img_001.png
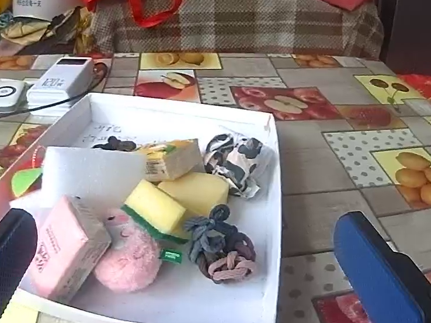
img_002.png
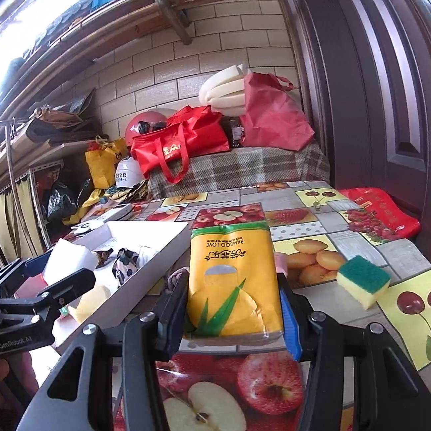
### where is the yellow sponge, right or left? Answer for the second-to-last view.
left

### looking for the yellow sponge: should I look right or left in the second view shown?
right

